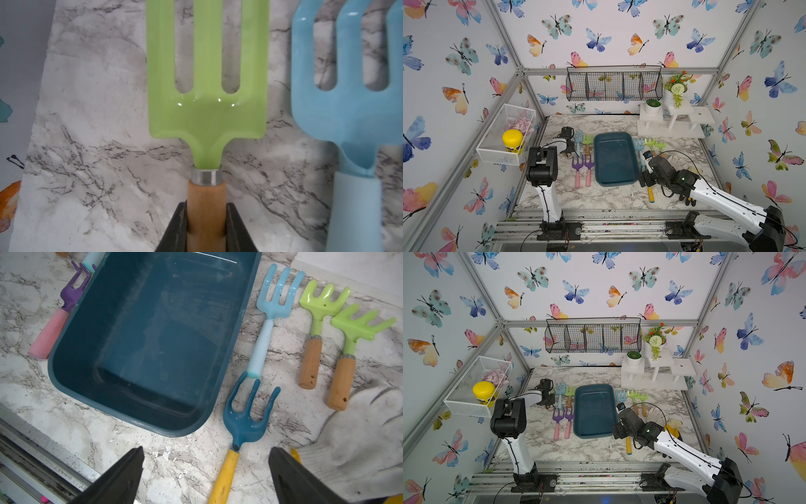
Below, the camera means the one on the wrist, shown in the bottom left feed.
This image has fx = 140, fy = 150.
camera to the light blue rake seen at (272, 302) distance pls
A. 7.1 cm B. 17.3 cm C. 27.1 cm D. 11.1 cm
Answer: C
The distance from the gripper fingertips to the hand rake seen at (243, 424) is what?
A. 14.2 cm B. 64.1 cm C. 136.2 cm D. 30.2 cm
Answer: A
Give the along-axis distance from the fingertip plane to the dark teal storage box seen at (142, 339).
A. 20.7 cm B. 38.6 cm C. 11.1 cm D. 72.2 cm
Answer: A
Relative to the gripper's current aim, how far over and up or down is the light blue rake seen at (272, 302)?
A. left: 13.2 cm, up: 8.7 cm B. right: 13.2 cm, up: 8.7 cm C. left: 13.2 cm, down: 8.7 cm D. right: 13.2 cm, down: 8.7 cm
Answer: B
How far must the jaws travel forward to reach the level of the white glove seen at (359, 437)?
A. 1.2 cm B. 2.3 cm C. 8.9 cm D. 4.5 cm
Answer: C
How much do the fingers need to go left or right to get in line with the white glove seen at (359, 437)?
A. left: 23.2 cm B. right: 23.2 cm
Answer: B
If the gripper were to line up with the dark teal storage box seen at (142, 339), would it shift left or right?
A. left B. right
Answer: A
